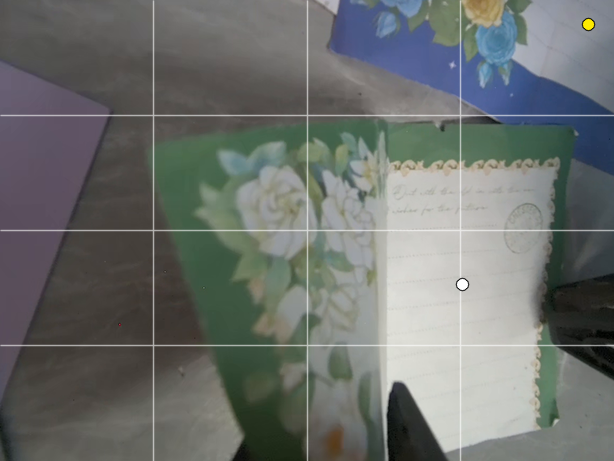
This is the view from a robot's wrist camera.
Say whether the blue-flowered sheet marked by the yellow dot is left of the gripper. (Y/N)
N.

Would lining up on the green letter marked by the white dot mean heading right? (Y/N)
Y.

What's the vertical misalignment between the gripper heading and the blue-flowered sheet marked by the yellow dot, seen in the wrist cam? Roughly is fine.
Up by 0.08 meters.

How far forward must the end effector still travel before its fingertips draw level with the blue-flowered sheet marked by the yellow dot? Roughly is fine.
0.09 meters.

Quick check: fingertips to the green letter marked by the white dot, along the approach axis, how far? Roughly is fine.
0.05 meters.

